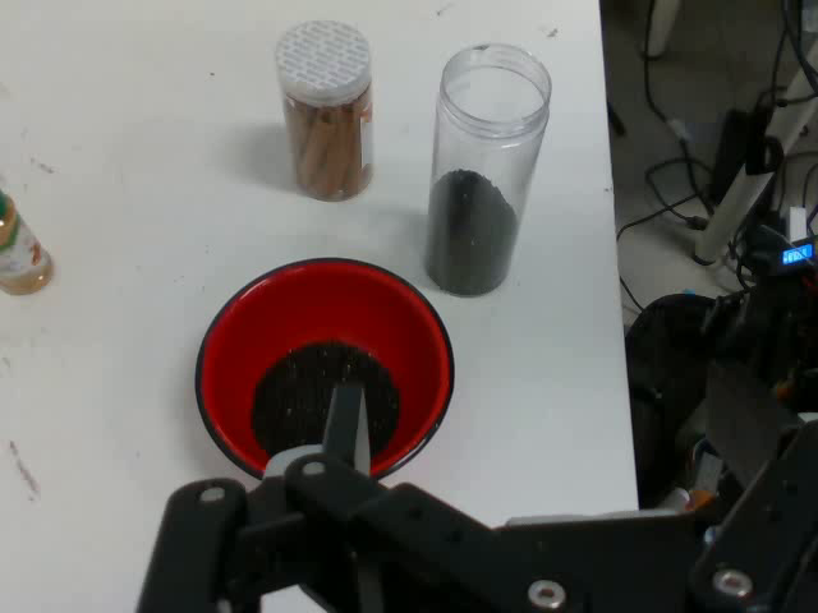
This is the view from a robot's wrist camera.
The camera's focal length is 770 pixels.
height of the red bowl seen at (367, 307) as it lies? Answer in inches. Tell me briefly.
The red bowl seen at (367, 307) stands 2.4 inches high.

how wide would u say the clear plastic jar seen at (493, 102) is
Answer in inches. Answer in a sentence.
The estimated width of the clear plastic jar seen at (493, 102) is 2.3 inches.

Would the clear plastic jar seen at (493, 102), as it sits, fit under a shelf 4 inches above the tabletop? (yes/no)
no

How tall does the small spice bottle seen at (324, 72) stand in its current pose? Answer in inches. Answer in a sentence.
In this pose, the height of the small spice bottle seen at (324, 72) is 4.7 inches.

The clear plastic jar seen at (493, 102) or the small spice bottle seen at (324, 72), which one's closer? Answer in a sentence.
Comparing the small spice bottle seen at (324, 72) with the clear plastic jar seen at (493, 102), the nearer to the camera is the clear plastic jar.

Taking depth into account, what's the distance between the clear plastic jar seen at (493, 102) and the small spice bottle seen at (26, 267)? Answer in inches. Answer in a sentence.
In the real scene, the clear plastic jar seen at (493, 102) and the small spice bottle seen at (26, 267) are separated by 13.3 inches, point to point.

